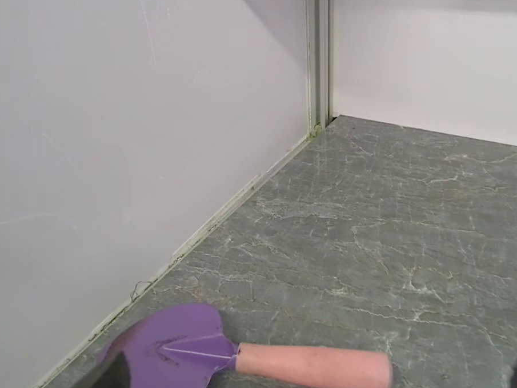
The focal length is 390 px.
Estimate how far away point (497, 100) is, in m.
0.562
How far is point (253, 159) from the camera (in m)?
0.552
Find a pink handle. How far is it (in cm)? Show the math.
Location: (349, 371)
Opposite edges: (238, 353), (392, 376)
Span in pixels = √((392 - 238)² + (376 - 353)²) = 156 px
Actual span ≈ 10.0 cm
Distance = focal length · actual span / span in pixels = 390 · 10.0 / 156 = 25.0 cm
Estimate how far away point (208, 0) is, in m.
0.422
